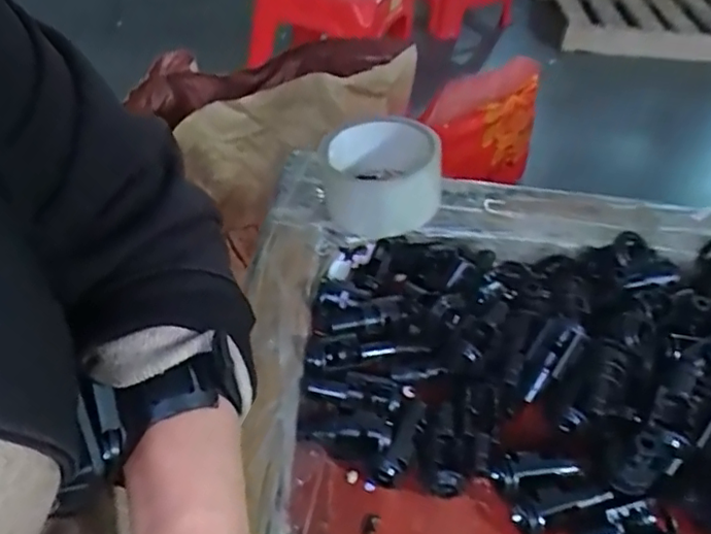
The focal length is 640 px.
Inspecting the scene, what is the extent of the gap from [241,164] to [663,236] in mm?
497

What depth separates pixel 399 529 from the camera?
1.111ft

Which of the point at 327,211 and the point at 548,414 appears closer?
the point at 548,414

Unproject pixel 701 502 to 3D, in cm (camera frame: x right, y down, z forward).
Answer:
(18.5, 12.6, 34.2)

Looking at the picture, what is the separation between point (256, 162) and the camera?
2.631 ft

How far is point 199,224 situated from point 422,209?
18.8 cm

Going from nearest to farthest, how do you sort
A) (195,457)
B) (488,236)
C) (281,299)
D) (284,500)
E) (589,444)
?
(195,457)
(284,500)
(589,444)
(281,299)
(488,236)

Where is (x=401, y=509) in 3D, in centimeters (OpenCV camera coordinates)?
(2.5, 13.2, 34.7)

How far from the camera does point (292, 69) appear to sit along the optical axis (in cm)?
83.6

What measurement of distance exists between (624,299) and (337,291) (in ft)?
0.603

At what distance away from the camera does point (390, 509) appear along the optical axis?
34.6 cm

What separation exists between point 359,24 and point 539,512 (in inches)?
58.90

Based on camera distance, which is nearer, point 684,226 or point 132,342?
point 132,342

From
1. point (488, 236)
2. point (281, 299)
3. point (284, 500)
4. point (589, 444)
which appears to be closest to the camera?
point (284, 500)

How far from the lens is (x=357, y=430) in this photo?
1.170ft

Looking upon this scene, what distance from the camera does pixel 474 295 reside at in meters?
0.399

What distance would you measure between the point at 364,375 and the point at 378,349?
25 mm

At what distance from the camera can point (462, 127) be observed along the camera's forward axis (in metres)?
0.833

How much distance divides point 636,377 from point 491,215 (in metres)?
0.170

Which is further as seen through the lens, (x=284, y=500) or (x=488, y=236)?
(x=488, y=236)

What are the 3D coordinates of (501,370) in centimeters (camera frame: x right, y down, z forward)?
(8.5, 6.0, 37.2)

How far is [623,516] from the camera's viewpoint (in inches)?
13.22

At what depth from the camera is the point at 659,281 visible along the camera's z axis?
43.6 centimetres
